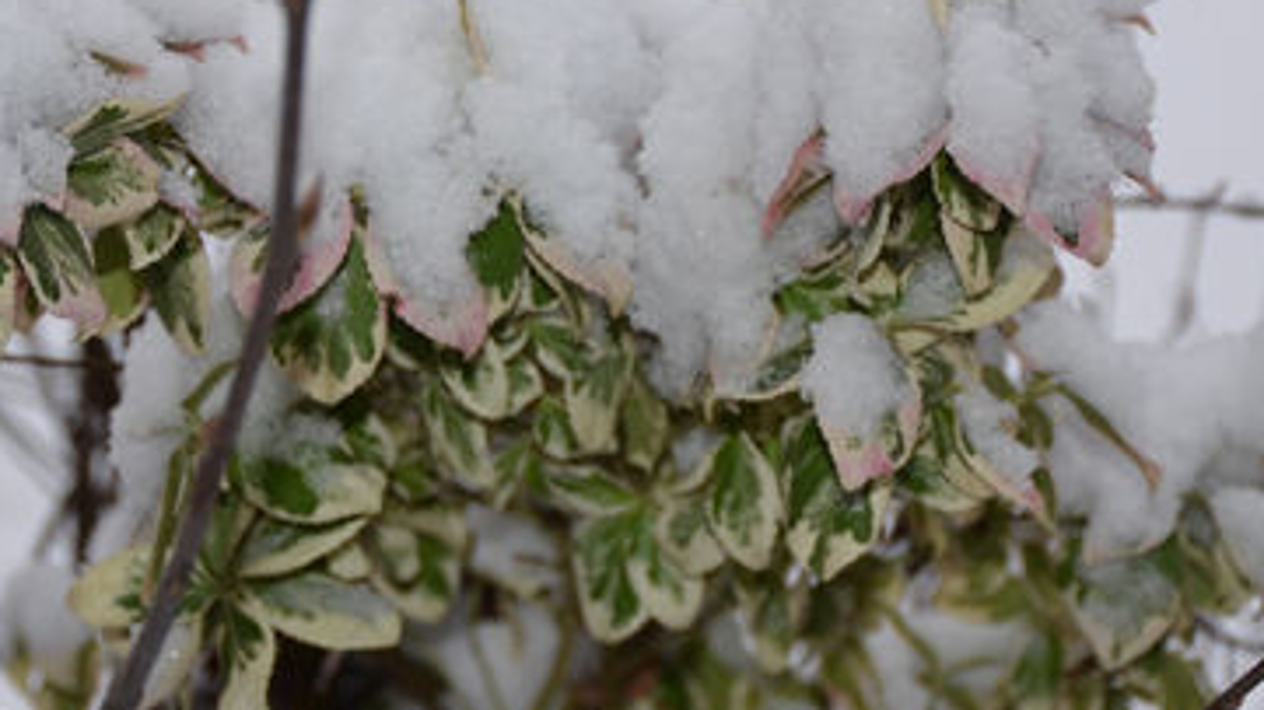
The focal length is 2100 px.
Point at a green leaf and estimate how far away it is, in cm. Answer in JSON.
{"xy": [334, 334], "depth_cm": 51.2}
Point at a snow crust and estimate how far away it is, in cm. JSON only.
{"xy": [442, 92], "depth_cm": 52.4}
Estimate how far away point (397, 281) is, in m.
0.503
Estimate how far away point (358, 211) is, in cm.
50.8
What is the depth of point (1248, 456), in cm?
62.3
